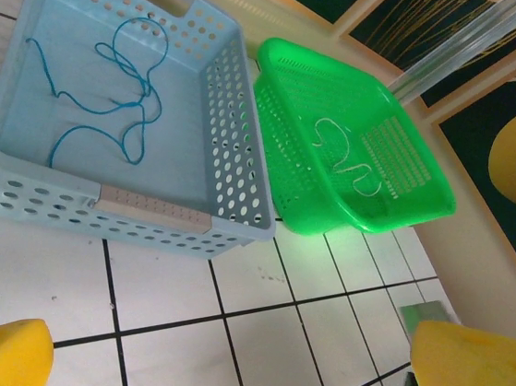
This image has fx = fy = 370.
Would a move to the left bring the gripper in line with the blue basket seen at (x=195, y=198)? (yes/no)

yes

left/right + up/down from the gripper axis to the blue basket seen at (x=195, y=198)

left 3.3 centimetres / down 8.4 centimetres

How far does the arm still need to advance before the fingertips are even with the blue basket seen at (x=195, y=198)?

26.3 centimetres

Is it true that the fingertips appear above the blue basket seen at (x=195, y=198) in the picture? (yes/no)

no

